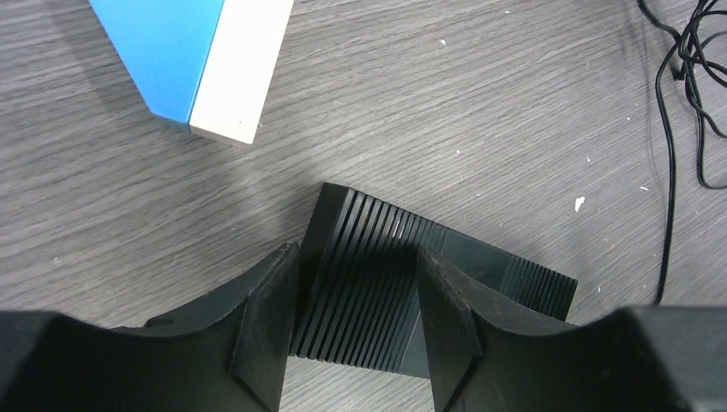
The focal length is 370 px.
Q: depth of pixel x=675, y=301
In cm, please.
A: About 27.9 cm
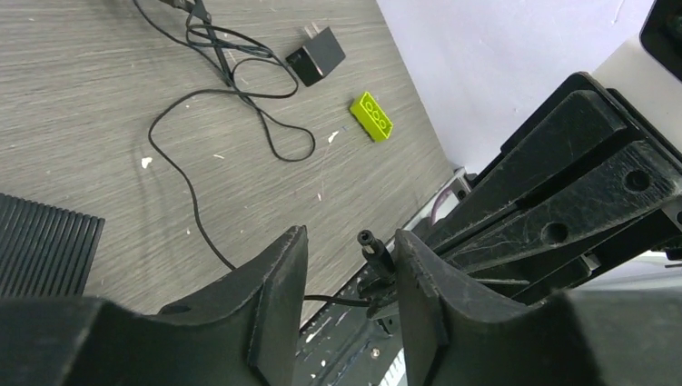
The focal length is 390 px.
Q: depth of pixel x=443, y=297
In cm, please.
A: About 7.9 cm
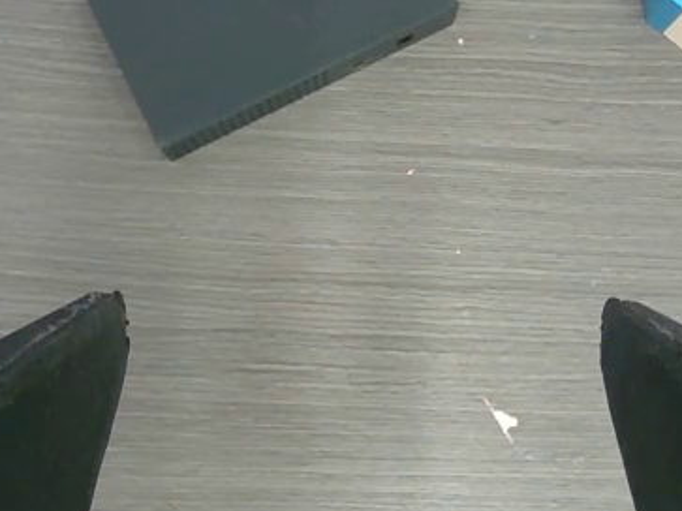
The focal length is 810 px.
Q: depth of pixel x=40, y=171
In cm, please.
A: About 40.3 cm
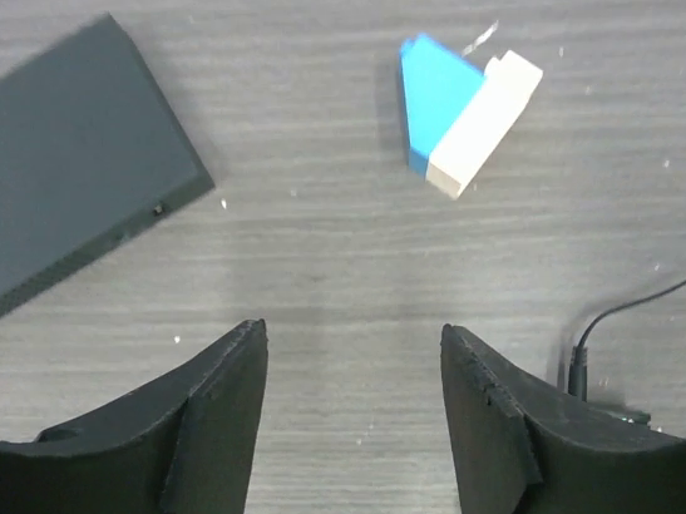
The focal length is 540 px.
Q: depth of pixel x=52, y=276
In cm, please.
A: About 27.3 cm
